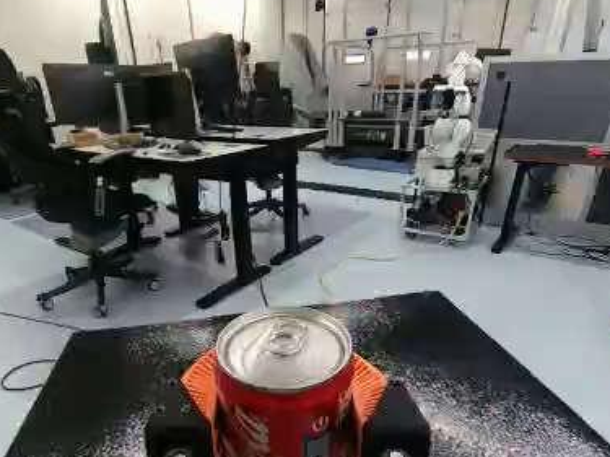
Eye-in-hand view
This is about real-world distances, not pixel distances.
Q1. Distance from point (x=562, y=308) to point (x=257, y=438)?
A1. Point (x=562, y=308) lies at a distance from point (x=257, y=438) of about 2.4 metres.

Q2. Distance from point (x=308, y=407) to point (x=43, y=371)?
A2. Point (x=308, y=407) lies at a distance from point (x=43, y=371) of about 1.9 metres.

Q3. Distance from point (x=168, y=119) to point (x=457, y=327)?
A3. Point (x=168, y=119) lies at a distance from point (x=457, y=327) of about 2.0 metres.

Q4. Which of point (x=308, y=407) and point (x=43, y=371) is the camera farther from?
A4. Measured from the camera, the farther of point (x=308, y=407) and point (x=43, y=371) is point (x=43, y=371).

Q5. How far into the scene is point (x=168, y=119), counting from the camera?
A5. In camera coordinates, point (x=168, y=119) has a depth of 2.1 metres.

